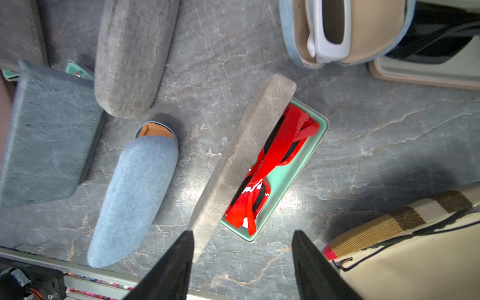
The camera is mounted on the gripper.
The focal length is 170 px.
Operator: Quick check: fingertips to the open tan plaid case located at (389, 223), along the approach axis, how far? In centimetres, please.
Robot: 4.0 centimetres.
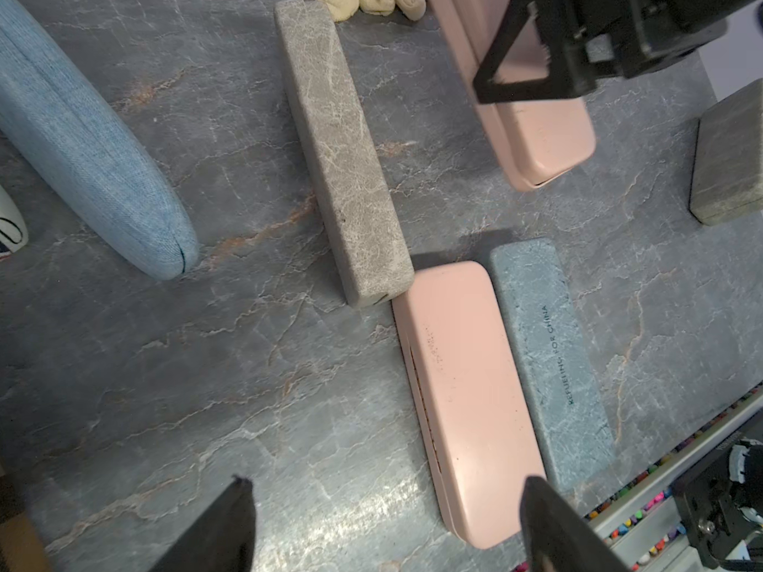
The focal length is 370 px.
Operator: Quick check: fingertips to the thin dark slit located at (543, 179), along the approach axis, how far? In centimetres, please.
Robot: 17.3 centimetres.
